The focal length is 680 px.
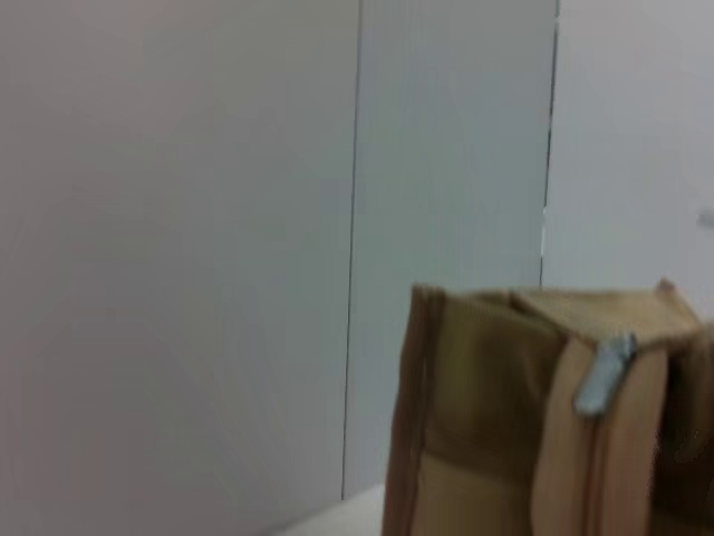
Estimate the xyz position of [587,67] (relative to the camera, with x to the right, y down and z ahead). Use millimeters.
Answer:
(303, -259, 873)

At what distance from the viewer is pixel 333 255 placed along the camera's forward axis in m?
0.56

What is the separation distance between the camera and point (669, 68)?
0.82 metres

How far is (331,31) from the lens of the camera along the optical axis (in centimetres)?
53.9

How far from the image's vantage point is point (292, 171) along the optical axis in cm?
51.4

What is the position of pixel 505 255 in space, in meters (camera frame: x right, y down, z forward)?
(0.187, -0.019, 0.815)

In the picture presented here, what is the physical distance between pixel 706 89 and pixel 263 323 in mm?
616

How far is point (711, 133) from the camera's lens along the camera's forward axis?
0.80 m

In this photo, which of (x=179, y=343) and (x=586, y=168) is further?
(x=586, y=168)

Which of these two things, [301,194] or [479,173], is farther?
[479,173]

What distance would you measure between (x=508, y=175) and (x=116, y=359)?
1.768 ft

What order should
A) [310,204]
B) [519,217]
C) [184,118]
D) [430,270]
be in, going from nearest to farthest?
[184,118] < [310,204] < [430,270] < [519,217]

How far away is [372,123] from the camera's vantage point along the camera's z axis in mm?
590

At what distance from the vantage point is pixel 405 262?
644mm

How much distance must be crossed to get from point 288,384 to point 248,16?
0.885 ft

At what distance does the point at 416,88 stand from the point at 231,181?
0.825 ft

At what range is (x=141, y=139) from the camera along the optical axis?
0.41 m

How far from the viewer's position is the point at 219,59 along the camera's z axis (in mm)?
452

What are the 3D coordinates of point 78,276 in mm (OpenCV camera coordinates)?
(-152, 3, 385)

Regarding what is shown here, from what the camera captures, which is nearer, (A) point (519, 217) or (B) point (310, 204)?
(B) point (310, 204)

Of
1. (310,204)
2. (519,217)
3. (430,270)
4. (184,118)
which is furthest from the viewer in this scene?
(519,217)

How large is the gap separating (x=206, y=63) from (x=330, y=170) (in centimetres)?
14.1

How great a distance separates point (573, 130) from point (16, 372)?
74.2 centimetres
